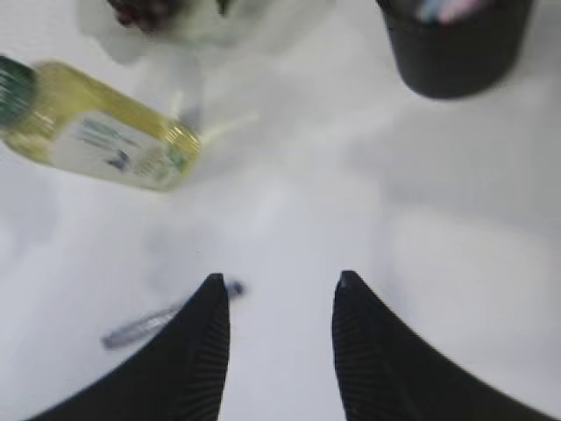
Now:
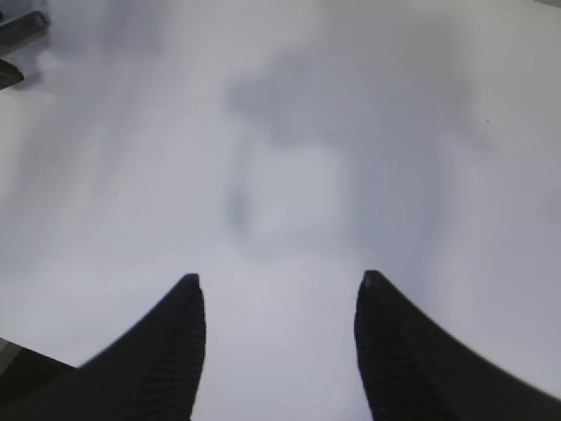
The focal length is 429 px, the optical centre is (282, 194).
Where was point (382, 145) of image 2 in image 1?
out of view
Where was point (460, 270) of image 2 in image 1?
out of view
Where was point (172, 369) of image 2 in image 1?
on the gripper
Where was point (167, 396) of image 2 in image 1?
on the gripper
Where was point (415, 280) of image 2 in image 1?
out of view
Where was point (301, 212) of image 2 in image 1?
out of view
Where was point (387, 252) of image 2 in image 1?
out of view
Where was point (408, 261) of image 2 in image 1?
out of view
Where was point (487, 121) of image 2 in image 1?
out of view
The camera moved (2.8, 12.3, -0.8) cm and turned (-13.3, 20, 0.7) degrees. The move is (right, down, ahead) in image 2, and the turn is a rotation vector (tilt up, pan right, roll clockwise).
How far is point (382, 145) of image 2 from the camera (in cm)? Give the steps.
In image 1: out of view, so can't triangulate
Depth ≈ 30.8 cm
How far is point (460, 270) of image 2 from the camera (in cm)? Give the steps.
In image 1: out of view, so can't triangulate
Depth ≈ 31.0 cm
